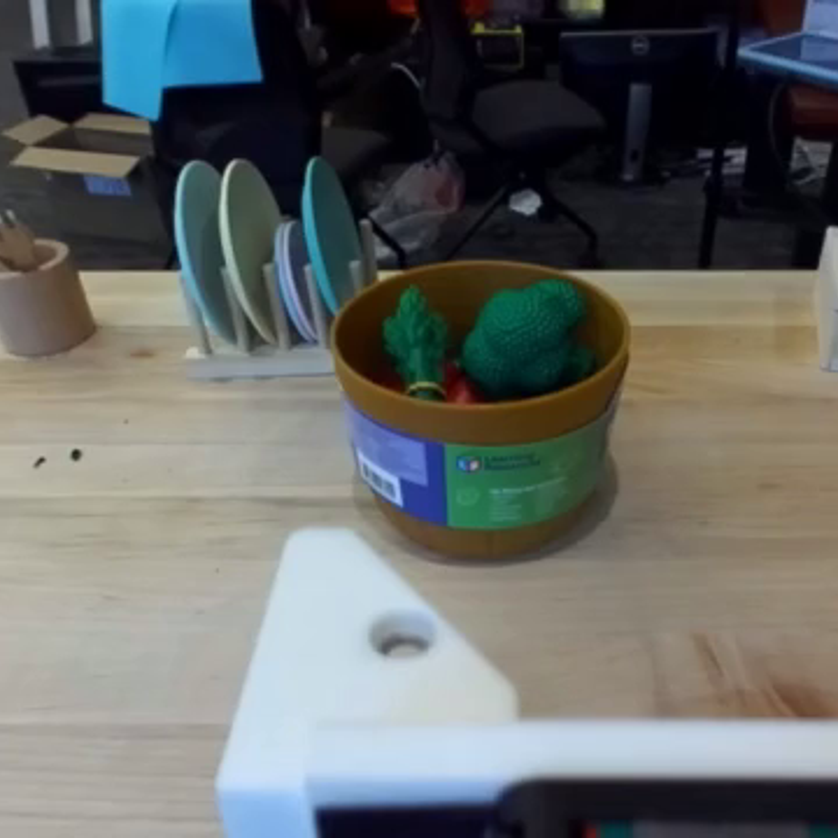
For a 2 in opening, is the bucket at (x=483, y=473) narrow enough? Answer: no
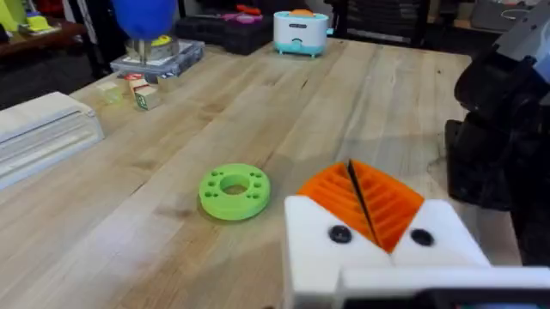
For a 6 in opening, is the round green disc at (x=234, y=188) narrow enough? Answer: yes
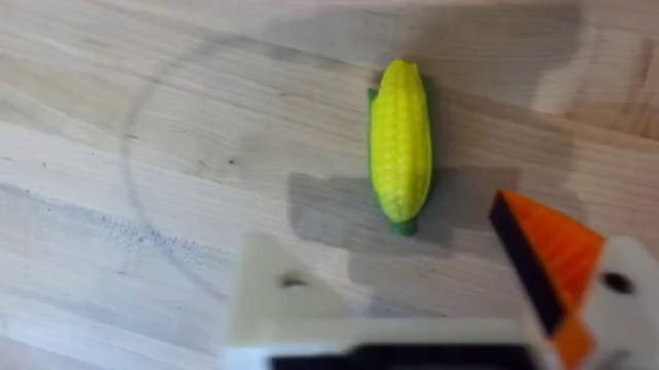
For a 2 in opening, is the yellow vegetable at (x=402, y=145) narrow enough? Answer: yes
